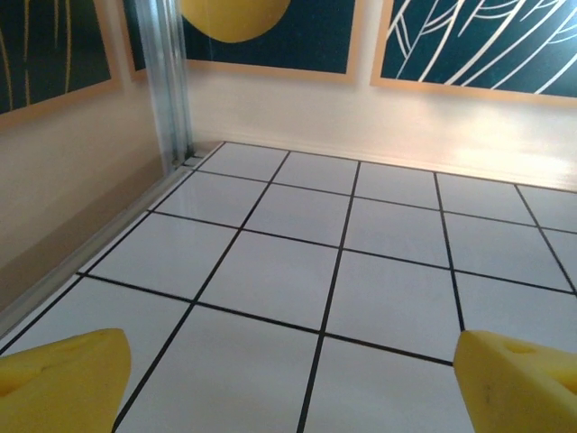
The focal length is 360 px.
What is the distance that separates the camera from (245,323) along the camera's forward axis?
0.850 ft

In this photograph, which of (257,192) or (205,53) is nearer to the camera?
(257,192)

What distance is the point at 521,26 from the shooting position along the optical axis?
37.4 centimetres

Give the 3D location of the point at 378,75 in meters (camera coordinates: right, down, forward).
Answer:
(0.112, -0.175, 0.434)

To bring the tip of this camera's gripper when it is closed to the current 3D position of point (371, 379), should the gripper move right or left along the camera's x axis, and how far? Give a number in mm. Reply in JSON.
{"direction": "right", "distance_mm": 53}

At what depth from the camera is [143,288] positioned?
0.284 metres

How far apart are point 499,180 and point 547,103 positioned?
10.3cm

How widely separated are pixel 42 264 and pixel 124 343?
0.321 metres

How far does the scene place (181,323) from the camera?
0.846 ft

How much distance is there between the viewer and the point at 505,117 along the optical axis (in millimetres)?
423

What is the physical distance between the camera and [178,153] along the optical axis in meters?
0.531

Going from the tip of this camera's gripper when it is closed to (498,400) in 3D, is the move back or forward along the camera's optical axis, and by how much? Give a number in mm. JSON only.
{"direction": "back", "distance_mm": 17}

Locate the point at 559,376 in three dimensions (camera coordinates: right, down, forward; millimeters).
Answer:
(53, 31, 69)

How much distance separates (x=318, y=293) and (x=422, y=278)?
93mm

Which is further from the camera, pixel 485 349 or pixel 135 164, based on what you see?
pixel 135 164

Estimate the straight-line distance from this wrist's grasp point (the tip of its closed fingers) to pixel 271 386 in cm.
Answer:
14.4

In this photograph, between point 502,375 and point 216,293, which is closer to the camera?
point 502,375

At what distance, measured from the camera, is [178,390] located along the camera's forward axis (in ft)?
0.706

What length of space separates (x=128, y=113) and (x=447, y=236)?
396mm

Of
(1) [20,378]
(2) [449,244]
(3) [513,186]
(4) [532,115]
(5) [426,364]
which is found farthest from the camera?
(3) [513,186]

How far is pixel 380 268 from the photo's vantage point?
0.314m

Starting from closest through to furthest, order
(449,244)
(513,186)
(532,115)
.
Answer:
(449,244) → (532,115) → (513,186)

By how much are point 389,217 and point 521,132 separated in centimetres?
20.8

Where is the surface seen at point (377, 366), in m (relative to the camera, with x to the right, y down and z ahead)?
(0.060, 0.098, 0.234)

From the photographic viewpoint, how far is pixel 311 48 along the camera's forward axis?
17.21 inches

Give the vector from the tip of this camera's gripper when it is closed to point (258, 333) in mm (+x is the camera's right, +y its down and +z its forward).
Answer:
(-22, 47, 159)

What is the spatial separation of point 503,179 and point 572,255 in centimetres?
14.9
